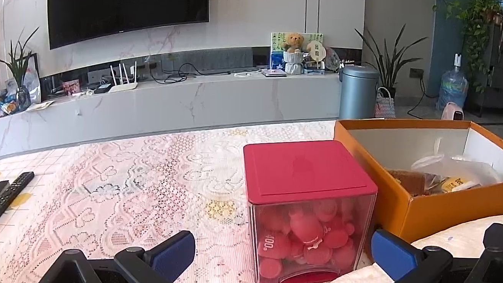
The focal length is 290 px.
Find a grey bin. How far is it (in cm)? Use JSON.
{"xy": [359, 81], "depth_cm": 167.8}
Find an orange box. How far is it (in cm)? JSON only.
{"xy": [380, 145], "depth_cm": 43.9}
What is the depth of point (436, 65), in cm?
223.0
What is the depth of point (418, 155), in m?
0.462
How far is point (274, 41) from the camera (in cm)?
186.8
